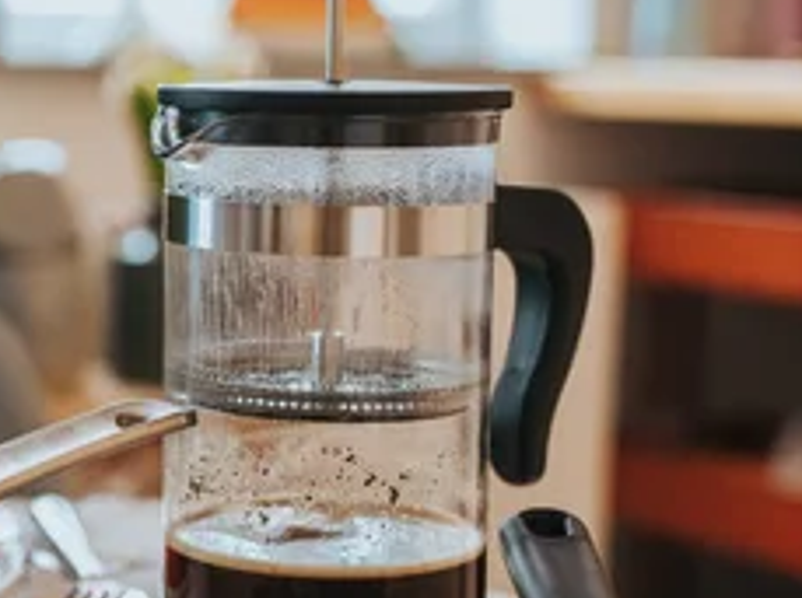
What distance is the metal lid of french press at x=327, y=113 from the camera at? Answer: 98.7 centimeters
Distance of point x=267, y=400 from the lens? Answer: 104.6 centimeters
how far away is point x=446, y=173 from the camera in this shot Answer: 103.2 centimeters
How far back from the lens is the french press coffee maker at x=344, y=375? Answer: 105.8 centimeters
